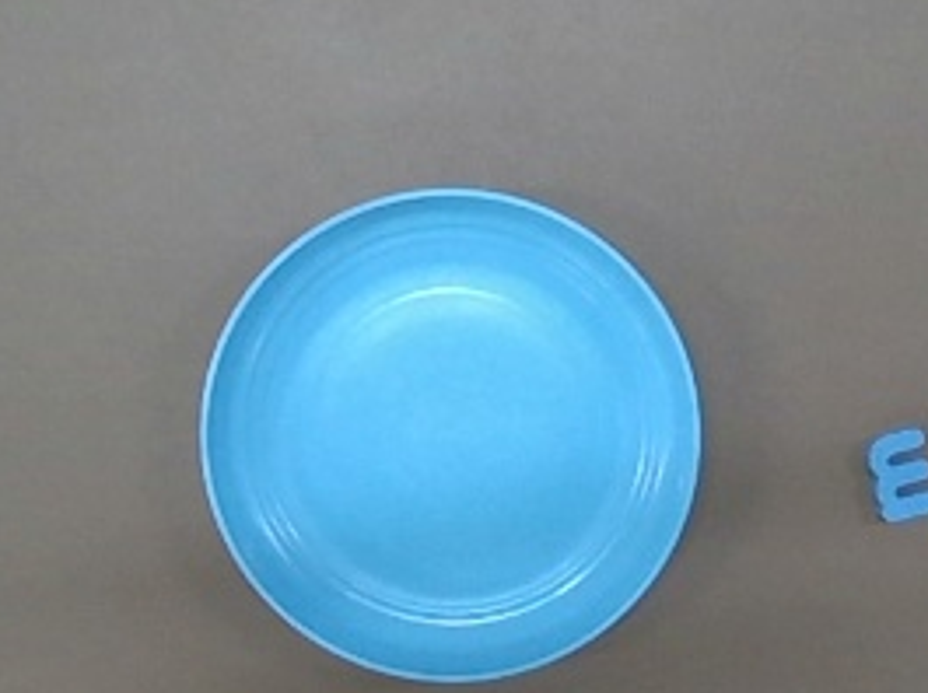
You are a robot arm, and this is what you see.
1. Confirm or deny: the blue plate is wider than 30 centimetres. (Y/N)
N
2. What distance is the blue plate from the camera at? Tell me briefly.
The blue plate lies at roughly 55.2 centimetres from the camera.
